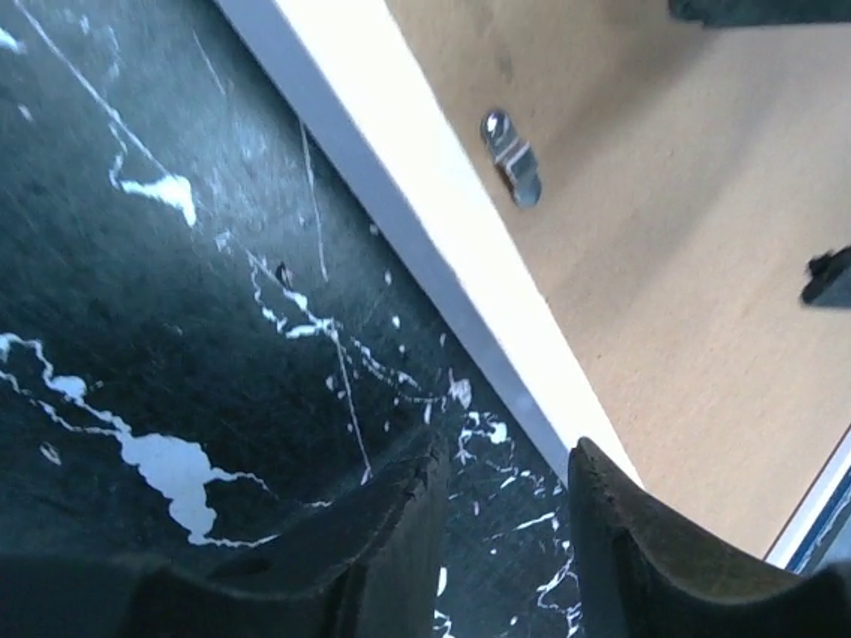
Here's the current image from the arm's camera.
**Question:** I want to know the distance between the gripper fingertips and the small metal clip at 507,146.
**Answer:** 0.065 metres.

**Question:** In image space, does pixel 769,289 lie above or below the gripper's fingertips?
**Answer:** Above.

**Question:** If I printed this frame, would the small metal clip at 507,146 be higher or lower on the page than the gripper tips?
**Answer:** Higher.

